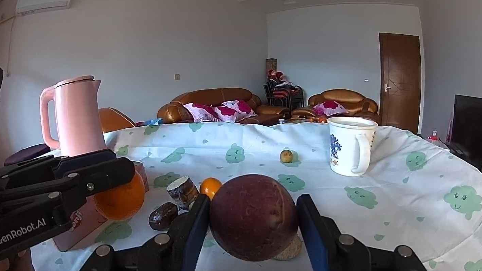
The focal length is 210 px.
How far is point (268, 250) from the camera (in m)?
0.10
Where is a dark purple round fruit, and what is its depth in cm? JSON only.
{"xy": [254, 217], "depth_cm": 9.3}
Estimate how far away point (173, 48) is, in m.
2.75
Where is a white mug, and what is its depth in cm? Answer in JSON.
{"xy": [350, 145], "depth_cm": 33.1}
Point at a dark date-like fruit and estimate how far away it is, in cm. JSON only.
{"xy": [164, 215], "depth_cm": 21.0}
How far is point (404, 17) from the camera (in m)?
2.72
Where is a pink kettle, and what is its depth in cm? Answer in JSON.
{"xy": [77, 118], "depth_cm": 36.8}
